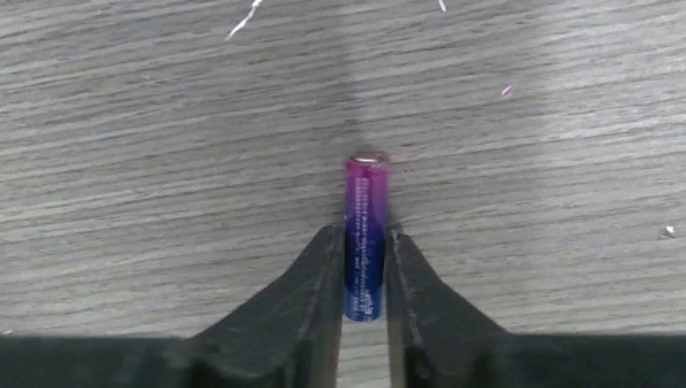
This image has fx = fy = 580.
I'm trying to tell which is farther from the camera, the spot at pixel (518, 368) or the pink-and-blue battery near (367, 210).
The pink-and-blue battery near (367, 210), it's more distant.
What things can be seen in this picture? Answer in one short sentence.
A pink-and-blue battery, dark gripper jaws and a few small bits of debris are on or above a grey wood-grain surface.
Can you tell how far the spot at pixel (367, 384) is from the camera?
0.167 m.
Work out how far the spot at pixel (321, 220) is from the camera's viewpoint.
Roughly 0.153 m.
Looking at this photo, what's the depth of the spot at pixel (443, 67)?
0.135 m or so.
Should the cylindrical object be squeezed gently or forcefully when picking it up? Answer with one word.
Gently
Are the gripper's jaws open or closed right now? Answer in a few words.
Nearly closed, with a narrow gap
